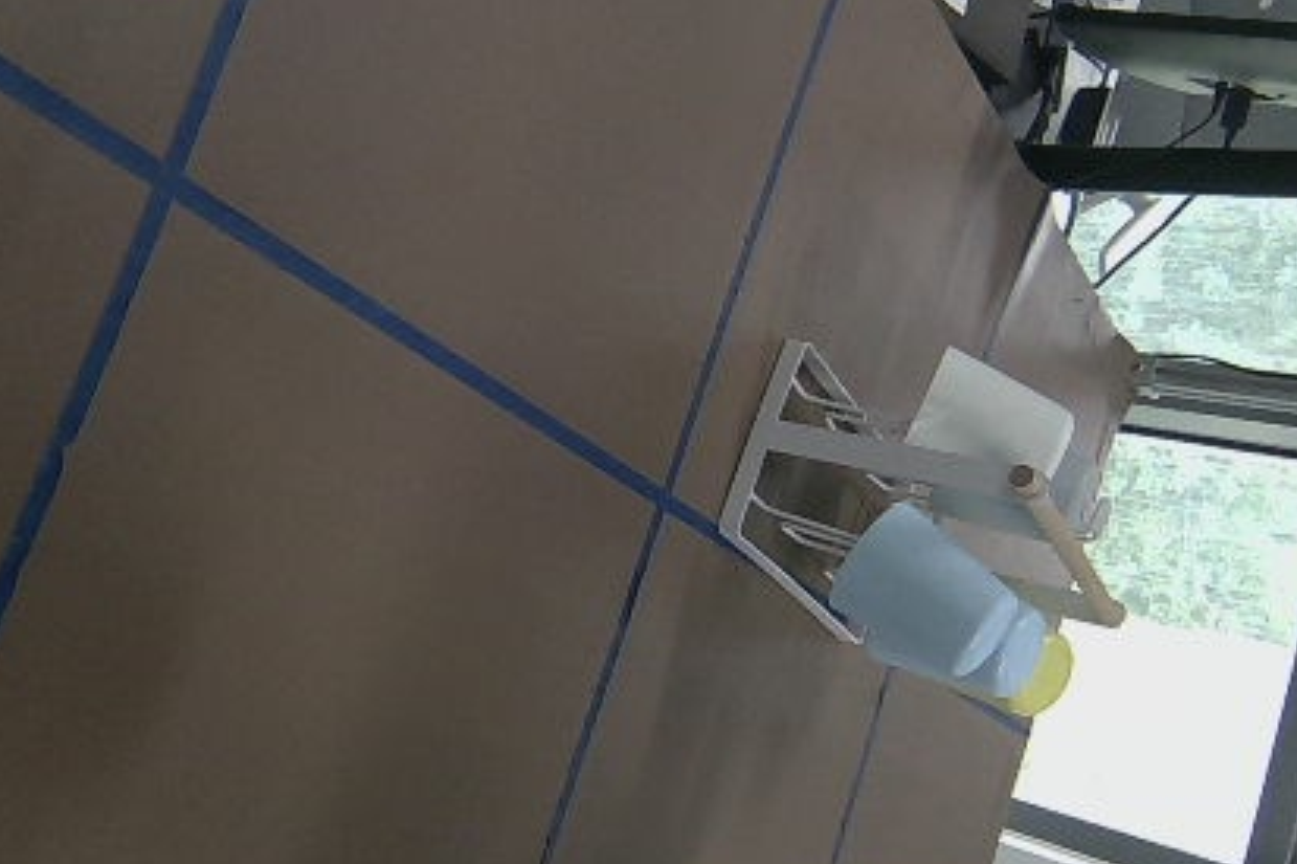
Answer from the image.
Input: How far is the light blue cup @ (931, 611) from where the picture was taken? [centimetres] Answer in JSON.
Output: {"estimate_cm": 81.1}
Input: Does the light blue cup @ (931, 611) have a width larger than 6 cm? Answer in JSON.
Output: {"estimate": true}
